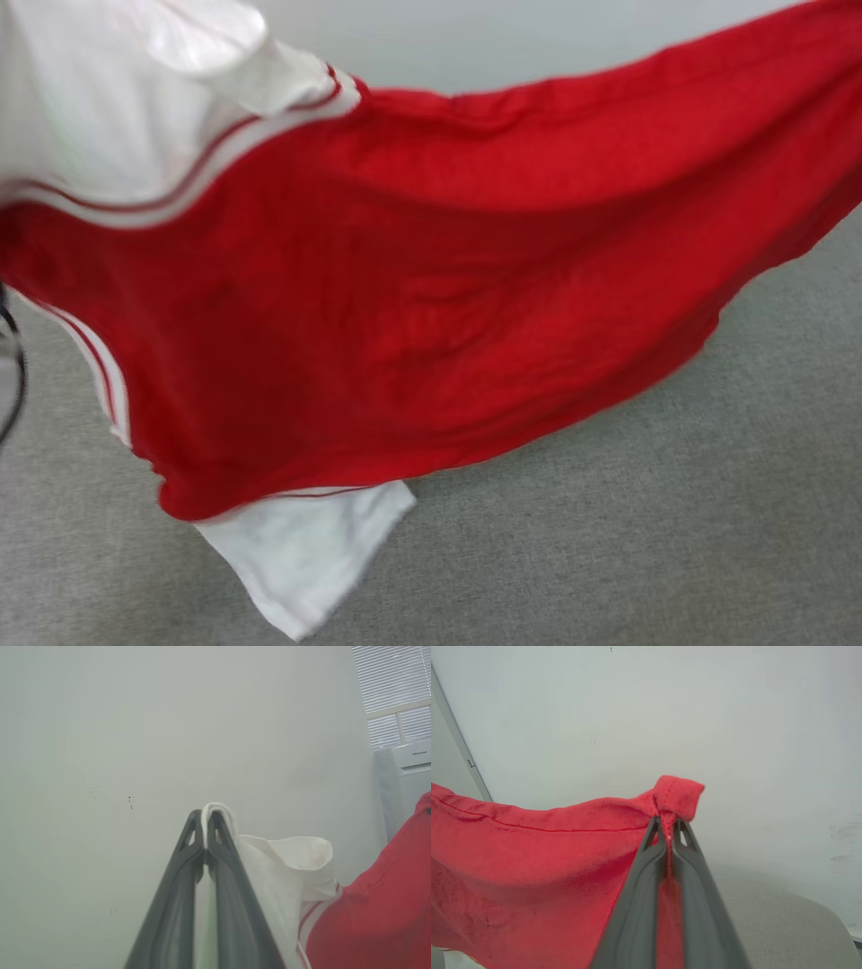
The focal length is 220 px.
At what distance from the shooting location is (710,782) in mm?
598

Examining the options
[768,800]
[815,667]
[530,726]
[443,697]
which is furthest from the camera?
[443,697]

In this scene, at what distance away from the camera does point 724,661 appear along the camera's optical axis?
455 mm

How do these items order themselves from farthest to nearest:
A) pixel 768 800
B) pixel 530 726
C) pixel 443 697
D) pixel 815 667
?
pixel 443 697, pixel 530 726, pixel 768 800, pixel 815 667

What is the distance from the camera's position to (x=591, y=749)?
710 millimetres

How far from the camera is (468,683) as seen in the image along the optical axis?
0.796 meters

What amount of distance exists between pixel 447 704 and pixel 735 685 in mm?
1070

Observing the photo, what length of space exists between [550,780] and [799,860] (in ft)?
2.887

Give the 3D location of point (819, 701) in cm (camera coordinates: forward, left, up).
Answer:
(41.5, -35.9, 22.1)

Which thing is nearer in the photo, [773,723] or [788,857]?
[773,723]

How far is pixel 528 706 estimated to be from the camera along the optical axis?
2.403ft

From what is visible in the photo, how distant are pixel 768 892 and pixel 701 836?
0.824 ft

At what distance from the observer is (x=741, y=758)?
1.756 ft

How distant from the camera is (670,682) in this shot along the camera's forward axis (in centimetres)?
52.3

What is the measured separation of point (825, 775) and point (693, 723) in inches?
13.34

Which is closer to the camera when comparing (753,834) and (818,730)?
(818,730)

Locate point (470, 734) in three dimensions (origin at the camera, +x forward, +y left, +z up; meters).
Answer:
(0.930, 0.717, 0.297)

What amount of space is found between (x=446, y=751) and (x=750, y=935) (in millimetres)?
1273

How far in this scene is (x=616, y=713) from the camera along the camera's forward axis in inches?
24.34

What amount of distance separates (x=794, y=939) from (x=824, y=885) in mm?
311

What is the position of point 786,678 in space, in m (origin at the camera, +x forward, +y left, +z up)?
(0.422, -0.290, 0.269)

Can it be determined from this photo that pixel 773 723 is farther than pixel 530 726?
No

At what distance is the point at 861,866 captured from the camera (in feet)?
1.746
